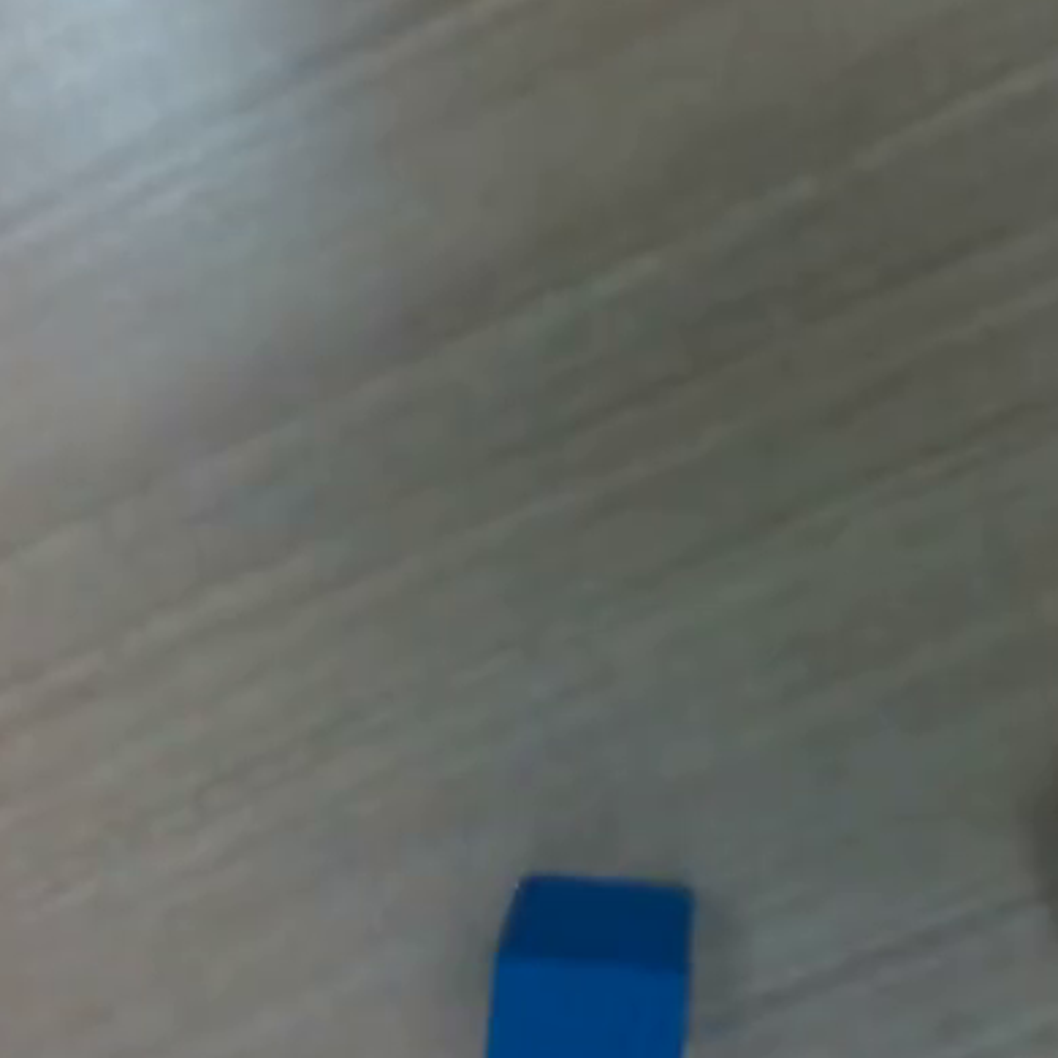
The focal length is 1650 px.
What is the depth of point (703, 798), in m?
0.236
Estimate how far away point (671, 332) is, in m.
0.219
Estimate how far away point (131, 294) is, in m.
0.220
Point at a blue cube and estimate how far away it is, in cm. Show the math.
Pixel: (587, 1026)
Edges: (495, 997), (684, 1015)
Apparent size = sqrt((684 - 495)^2 + (1015 - 997)^2) = 190 px
Physical size: about 2.5 cm
Depth = focal length * physical size / apparent size = 1650 * 2.5 / 190 = 21.7 cm
